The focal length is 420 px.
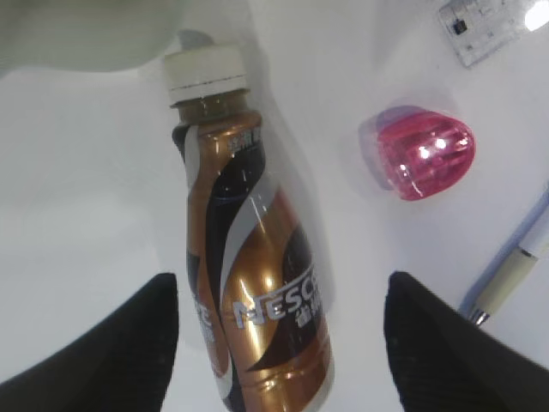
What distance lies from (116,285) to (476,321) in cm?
19.8

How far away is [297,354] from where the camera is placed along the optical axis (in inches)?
7.12

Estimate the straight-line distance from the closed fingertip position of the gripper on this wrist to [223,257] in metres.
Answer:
0.054

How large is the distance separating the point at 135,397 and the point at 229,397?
0.388 ft

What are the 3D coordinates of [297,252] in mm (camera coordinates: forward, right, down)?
(179, 9, 26)

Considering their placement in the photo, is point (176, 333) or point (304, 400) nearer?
point (176, 333)

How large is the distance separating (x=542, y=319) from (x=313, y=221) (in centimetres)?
15.1

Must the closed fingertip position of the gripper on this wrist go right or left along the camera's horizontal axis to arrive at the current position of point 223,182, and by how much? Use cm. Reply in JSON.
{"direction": "left", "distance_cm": 2.3}

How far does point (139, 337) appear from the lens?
90mm

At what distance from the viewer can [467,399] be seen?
2.87 inches

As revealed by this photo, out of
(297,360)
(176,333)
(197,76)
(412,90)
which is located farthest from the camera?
(412,90)

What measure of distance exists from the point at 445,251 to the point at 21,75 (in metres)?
0.226

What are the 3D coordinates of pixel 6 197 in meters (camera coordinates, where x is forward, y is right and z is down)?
(0.209, -0.132, 0.003)

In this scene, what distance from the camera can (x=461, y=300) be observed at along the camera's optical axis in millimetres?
242

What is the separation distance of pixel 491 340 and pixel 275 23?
0.155 meters

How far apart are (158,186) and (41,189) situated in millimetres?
56

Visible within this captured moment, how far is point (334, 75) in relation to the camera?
19.8 cm

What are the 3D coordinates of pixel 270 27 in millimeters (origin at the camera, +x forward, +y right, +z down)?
(190, -2, -74)

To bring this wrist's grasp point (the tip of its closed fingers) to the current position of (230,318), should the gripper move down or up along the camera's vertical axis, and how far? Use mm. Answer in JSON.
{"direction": "down", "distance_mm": 20}

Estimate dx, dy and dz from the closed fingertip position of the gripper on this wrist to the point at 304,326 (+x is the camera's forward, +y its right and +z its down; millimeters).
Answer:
(60, 10, 26)

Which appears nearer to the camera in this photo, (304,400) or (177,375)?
(304,400)

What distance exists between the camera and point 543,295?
0.243m

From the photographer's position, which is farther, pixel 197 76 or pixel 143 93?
pixel 143 93

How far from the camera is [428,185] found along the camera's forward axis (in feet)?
0.659

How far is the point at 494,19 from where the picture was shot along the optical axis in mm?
193

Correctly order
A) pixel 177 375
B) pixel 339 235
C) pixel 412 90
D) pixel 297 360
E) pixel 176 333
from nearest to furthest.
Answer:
1. pixel 176 333
2. pixel 297 360
3. pixel 412 90
4. pixel 339 235
5. pixel 177 375

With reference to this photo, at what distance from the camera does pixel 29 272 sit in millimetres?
222
